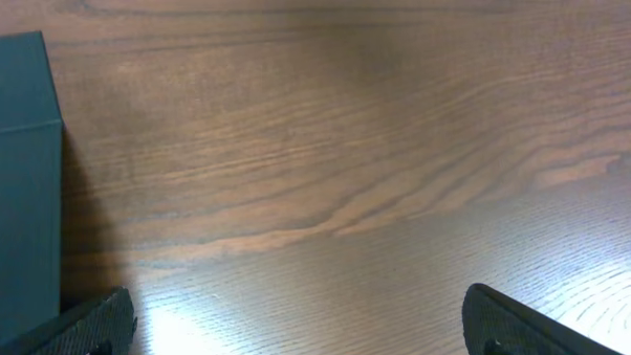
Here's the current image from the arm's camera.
[request] Can you tell me the distance from the gripper's fingers to the container at pixel [7, 178] (millimetres)?
[reply] 279
